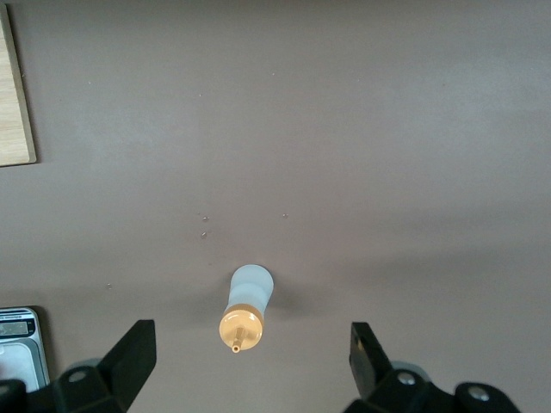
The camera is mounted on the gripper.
Prompt: Need depth of the surface at x=57, y=336 from the camera. In inches, please. Round it. Just the number.
Response: 23

Prompt: Work out how far the surface at x=130, y=107 is from the camera's viewpoint. In inches, please. Round it. Just the number.
Response: 21

Prompt: Let me know the depth of the surface at x=150, y=107. In inches, please. Round it. Just the number.
Response: 21

Prompt: Could you check if the surface at x=176, y=217 is closer to the camera than 50 in? Return a boolean.
Response: true

Prompt: Tell me the distance from the viewpoint to the surface at x=78, y=128. In inches, please. Round it. Just the number.
Response: 21

